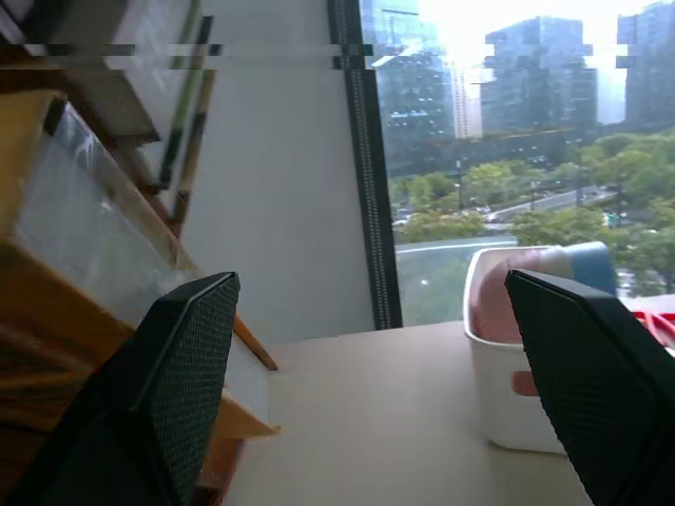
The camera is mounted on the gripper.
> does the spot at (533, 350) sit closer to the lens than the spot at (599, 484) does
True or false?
false
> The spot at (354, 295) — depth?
0.820 meters
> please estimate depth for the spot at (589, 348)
0.071 meters
